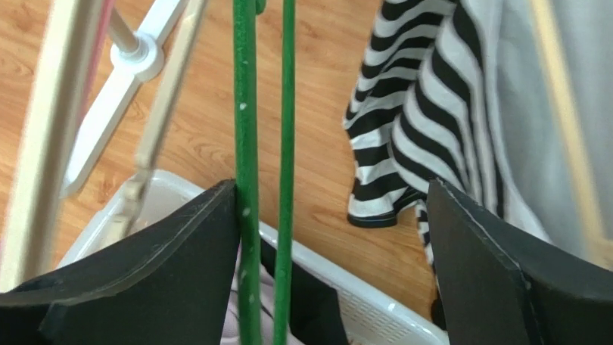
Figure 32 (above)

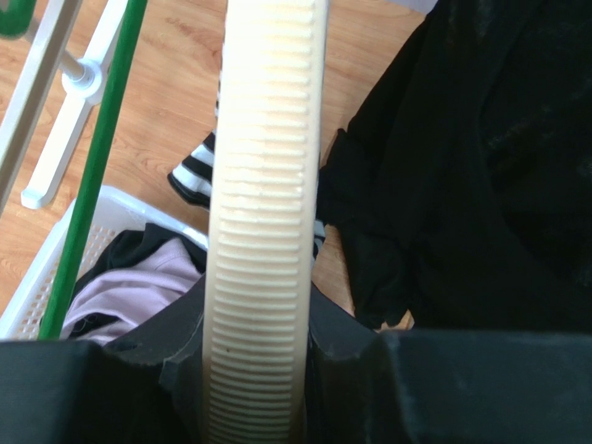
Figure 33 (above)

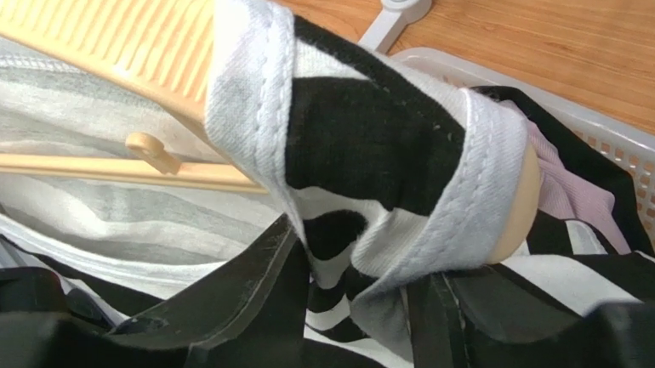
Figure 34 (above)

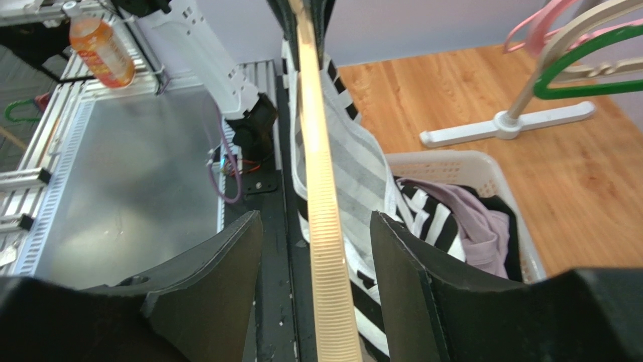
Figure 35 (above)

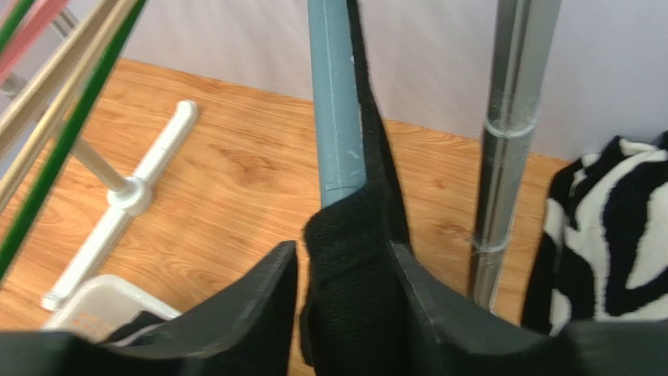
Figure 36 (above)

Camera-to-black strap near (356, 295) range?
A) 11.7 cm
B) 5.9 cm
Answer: A) 11.7 cm
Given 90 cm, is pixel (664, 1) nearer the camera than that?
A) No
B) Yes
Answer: B) Yes
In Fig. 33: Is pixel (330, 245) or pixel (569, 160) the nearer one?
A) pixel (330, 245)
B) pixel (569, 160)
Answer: B) pixel (569, 160)
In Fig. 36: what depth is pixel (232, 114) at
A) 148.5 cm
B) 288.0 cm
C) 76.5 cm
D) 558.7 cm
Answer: C) 76.5 cm
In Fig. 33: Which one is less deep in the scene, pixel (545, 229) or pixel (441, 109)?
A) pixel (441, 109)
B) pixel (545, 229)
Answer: B) pixel (545, 229)
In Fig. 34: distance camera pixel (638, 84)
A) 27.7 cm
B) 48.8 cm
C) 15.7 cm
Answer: B) 48.8 cm
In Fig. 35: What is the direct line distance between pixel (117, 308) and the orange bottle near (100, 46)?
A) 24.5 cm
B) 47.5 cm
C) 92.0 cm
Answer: C) 92.0 cm
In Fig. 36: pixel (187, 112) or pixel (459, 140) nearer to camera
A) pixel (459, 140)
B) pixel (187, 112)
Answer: A) pixel (459, 140)
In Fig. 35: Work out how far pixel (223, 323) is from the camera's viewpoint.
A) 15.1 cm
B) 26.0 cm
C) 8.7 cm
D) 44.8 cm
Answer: C) 8.7 cm
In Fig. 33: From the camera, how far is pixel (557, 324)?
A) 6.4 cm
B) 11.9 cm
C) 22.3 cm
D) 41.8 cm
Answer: C) 22.3 cm
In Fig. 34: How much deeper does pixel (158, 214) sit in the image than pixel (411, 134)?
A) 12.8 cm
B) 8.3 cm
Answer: B) 8.3 cm
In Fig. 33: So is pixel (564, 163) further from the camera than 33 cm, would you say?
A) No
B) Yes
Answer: A) No
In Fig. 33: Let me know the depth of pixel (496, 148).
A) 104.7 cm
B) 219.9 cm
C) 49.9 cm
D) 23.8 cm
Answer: D) 23.8 cm
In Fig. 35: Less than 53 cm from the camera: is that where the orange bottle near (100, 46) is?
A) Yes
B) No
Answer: B) No
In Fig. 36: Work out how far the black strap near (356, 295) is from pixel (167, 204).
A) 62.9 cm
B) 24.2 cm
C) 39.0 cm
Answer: A) 62.9 cm
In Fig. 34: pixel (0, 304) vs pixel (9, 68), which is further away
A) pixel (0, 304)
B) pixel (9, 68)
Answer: A) pixel (0, 304)
